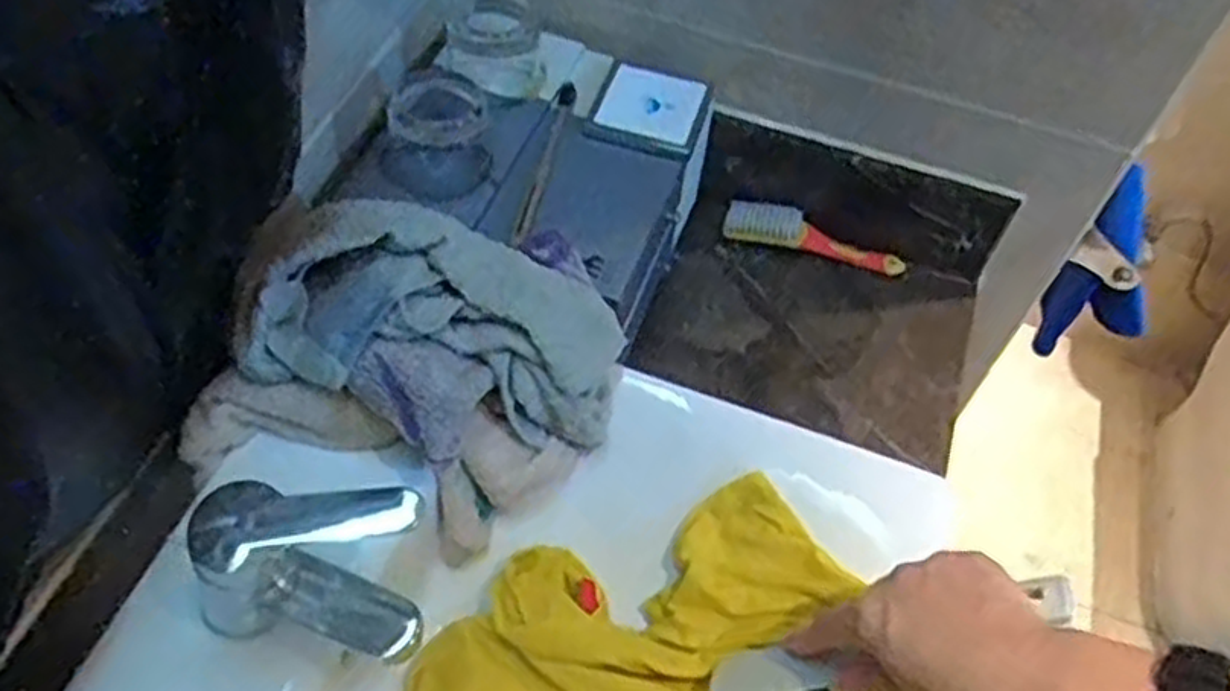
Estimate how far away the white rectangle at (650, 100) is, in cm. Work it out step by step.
Edges: (604, 90), (698, 116)
Physical span across the view ~ 7.8 cm
Span in the image = sqrt((698 - 604)**2 + (116 - 90)**2) = 98 px
Focal length ~ 980 px
Distance = focal length * physical span / span in the image = 980 * 7.8 / 98 = 78.0 cm
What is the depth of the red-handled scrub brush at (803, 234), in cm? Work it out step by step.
Edges: (723, 220), (906, 264)
Physical span across the view ~ 17.1 cm
Span in the image = sqrt((906 - 723)**2 + (264 - 220)**2) = 188 px
Distance = focal length * physical span / span in the image = 980 * 17.1 / 188 = 89.1 cm
